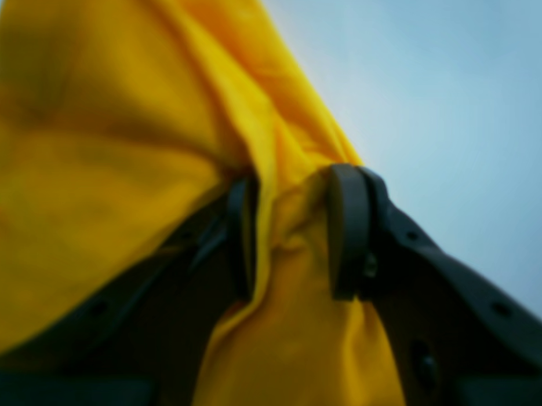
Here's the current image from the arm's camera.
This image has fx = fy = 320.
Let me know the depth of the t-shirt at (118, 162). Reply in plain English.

Measured from the camera, the t-shirt at (118, 162) is 12.7 centimeters away.

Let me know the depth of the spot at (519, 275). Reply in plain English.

Measured from the camera, the spot at (519, 275) is 11.0 centimeters away.

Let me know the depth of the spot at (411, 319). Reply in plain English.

Measured from the camera, the spot at (411, 319) is 7.4 centimeters away.

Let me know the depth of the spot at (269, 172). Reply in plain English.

Measured from the camera, the spot at (269, 172) is 11.0 centimeters away.

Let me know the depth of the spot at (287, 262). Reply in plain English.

Measured from the camera, the spot at (287, 262) is 11.3 centimeters away.

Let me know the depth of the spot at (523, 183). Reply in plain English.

Measured from the camera, the spot at (523, 183) is 10.4 centimeters away.

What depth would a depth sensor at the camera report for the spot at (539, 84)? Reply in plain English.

The distance between the lens and the spot at (539, 84) is 9.7 centimeters.

